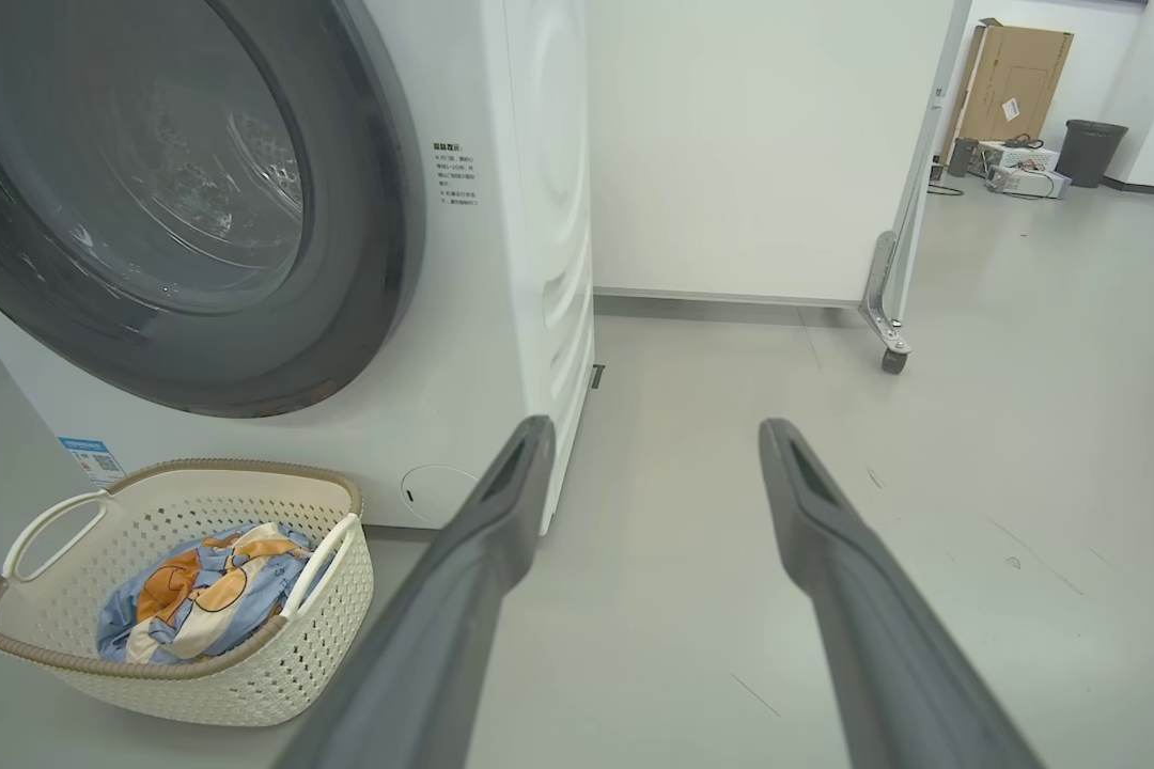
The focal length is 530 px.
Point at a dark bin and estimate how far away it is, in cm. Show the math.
Position in the image: (1093, 137)
Opposite edges: (1081, 186), (1097, 122)
Size in the image = sqrt((1097 - 1081)^2 + (186 - 122)^2) = 66 px
True size ≈ 25.3 cm
Distance from the camera = focal length * true size / size in the image = 530 * 25.3 / 66 = 203.2 cm
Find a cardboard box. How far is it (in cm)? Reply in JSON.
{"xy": [1017, 55], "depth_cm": 211.4}
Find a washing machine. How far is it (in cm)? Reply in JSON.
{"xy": [273, 254], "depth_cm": 43.4}
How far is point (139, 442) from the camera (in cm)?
51.7
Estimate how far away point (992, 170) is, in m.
2.109
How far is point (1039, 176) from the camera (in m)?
1.999
